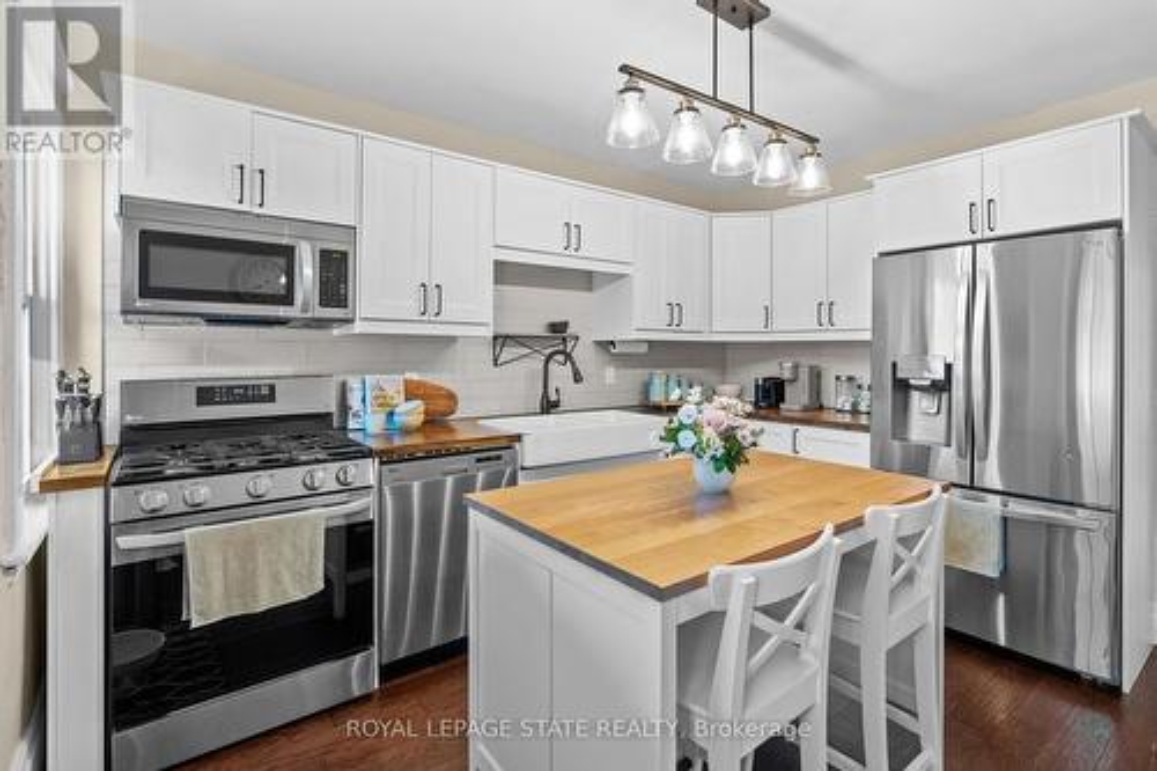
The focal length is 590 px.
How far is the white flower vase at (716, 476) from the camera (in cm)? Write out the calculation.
Edges: (694, 476), (734, 476)
Actual span: about 13.2 cm
Span in pixels = 734 - 694 = 40 px
Depth = focal length * actual span / span in pixels = 590 * 13.2 / 40 = 194.7 cm
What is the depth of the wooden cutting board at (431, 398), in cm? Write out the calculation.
Edges: (403, 393), (458, 406)
Actual span: about 29.8 cm
Span in pixels = sqrt((458 - 403)^2 + (406 - 393)^2) = 57 px
Depth = focal length * actual span / span in pixels = 590 * 29.8 / 57 = 308.5 cm
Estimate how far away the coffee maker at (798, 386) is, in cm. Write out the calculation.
Edges: (800, 362), (800, 411)
Actual span: about 33.9 cm
Span in pixels = 411 - 362 = 49 px
Depth = focal length * actual span / span in pixels = 590 * 33.9 / 49 = 408.2 cm
